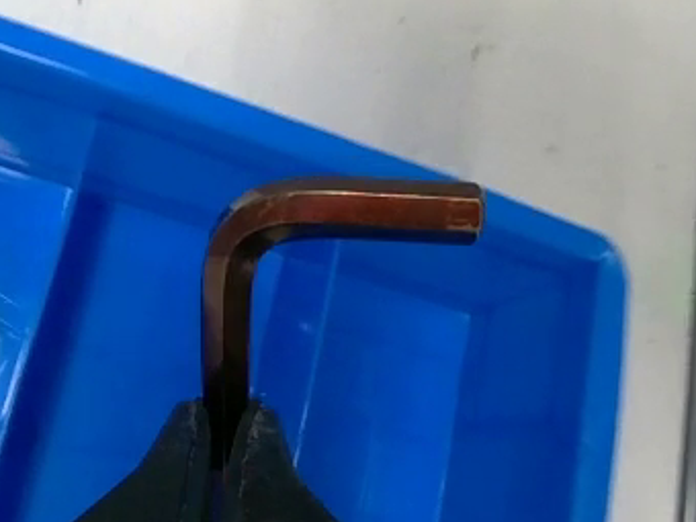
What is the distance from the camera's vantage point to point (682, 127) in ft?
1.361

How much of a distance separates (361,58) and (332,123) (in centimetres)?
3.5

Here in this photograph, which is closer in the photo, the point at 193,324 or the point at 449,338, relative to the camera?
the point at 193,324

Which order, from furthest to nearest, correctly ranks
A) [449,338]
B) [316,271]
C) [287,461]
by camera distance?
[449,338] > [316,271] > [287,461]

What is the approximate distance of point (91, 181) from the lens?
27.4 cm

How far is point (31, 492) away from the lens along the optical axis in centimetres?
24.9

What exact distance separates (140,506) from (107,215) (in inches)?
8.22

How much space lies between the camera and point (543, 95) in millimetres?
386

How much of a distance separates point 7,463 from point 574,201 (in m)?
0.264

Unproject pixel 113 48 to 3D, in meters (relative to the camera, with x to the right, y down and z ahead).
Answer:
(-0.090, -0.081, 0.308)

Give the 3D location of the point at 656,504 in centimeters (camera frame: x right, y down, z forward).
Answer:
(13.1, 10.4, 34.9)

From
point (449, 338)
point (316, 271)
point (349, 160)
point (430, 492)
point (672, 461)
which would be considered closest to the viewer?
point (349, 160)

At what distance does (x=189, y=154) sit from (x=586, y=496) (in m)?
0.157

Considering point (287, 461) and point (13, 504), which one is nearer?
point (287, 461)

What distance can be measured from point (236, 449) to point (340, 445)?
18.8 cm

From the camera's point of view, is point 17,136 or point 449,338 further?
point 449,338

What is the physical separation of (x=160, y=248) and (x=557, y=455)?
0.502 feet

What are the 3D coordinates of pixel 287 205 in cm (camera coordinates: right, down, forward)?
(-0.8, -0.7, 11.0)

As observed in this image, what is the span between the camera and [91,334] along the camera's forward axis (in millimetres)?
272

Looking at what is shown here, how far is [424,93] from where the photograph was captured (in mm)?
361

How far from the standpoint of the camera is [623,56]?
16.23 inches

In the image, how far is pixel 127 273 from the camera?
283mm

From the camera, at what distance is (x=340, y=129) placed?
0.338 meters
